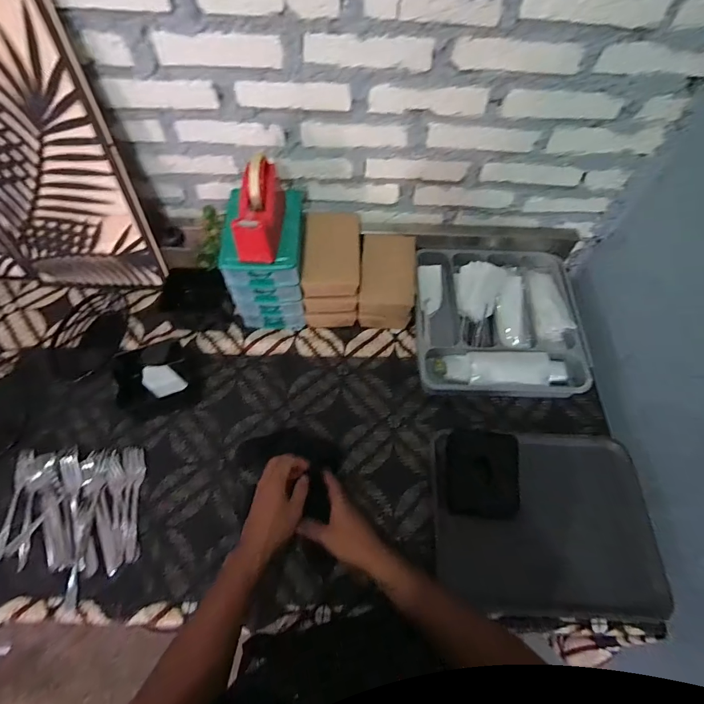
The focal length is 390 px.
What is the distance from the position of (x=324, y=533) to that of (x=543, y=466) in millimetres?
419

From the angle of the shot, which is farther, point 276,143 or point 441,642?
point 276,143

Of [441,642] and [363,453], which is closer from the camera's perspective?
[441,642]

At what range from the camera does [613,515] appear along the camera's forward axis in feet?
2.22

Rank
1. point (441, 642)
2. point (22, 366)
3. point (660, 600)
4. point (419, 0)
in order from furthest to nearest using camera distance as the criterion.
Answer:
1. point (22, 366)
2. point (660, 600)
3. point (419, 0)
4. point (441, 642)

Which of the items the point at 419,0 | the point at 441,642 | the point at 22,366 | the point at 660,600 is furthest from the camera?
the point at 22,366

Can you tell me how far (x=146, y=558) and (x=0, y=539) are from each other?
0.25 metres

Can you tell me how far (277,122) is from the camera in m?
0.69

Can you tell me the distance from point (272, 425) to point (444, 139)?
61.6 centimetres

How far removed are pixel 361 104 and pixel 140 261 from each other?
56.1 cm

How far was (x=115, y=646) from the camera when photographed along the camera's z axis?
1.29 m

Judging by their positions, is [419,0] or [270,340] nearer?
[419,0]

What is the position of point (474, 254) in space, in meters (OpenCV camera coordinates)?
(0.273, -0.217, 0.868)

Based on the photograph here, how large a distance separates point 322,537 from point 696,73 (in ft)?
2.98

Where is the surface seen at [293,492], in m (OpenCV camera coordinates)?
(-0.085, 0.204, 0.570)

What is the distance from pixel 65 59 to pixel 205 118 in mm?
199

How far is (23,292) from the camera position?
2.926 ft

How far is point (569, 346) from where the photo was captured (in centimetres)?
79.3

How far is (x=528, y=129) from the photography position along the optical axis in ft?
2.26

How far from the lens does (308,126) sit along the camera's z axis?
68.9 centimetres

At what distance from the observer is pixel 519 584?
645 mm

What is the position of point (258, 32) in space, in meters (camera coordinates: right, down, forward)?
(-0.137, -0.465, 0.569)

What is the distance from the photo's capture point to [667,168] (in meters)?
0.74
